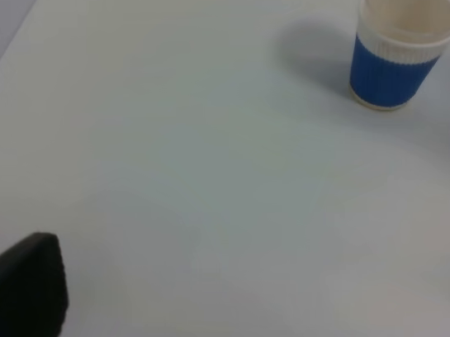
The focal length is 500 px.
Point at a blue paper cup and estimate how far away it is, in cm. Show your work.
Pixel: (402, 42)
Edge pixels: (358, 12), (434, 64)
Apparent size = sqrt((434 - 358)^2 + (64 - 12)^2) = 92 px
True size ≈ 6.7 cm
Distance from the camera = focal length * true size / apparent size = 500 * 6.7 / 92 = 36.4 cm
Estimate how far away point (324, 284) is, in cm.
34.0
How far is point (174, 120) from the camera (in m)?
0.42
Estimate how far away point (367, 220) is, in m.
0.37
